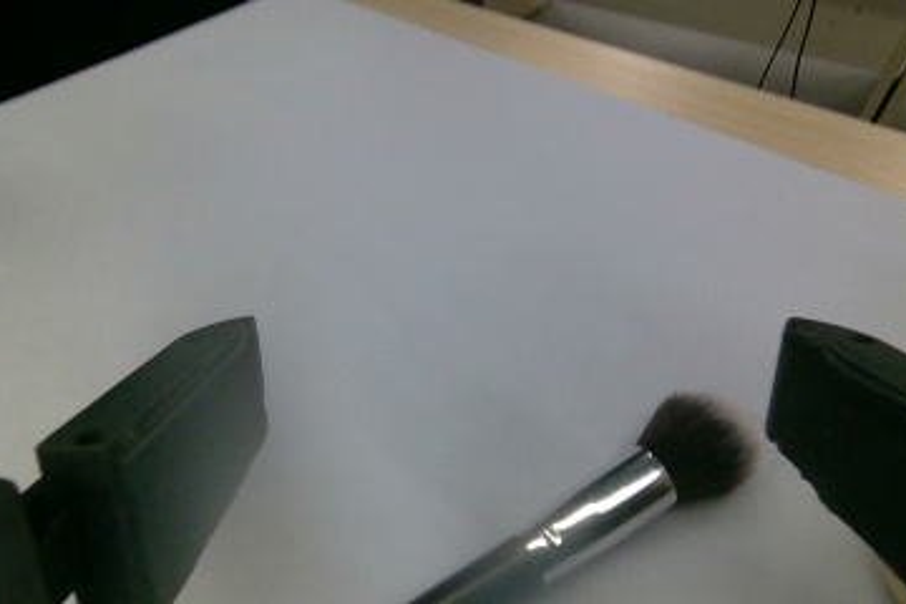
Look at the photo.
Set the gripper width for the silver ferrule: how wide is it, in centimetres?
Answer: ~1.8 cm
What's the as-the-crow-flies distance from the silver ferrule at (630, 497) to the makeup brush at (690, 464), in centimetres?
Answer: ~2.2 cm
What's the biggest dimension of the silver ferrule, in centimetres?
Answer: ~5.0 cm
